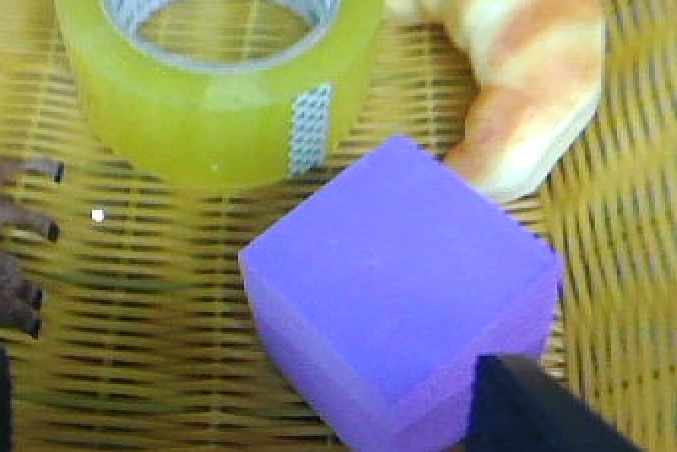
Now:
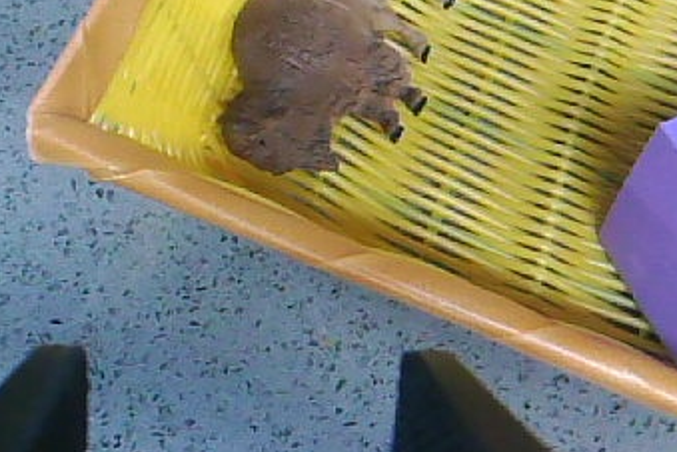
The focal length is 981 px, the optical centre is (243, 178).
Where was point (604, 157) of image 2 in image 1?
hidden
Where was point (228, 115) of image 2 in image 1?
out of view
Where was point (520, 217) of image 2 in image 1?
[185, 362]
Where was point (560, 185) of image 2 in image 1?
[218, 315]
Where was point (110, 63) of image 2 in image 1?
out of view
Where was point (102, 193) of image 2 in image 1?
out of view
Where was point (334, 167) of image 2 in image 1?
out of view
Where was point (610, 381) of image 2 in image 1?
out of view
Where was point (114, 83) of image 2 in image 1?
out of view
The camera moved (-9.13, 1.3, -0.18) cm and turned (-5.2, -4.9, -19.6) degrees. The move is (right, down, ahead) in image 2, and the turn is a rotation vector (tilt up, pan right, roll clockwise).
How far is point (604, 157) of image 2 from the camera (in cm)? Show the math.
In image 1: hidden, so can't triangulate
Depth by eye ≈ 31.7 cm
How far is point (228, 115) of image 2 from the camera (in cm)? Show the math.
In image 1: out of view, so can't triangulate
Depth by eye ≈ 28.8 cm
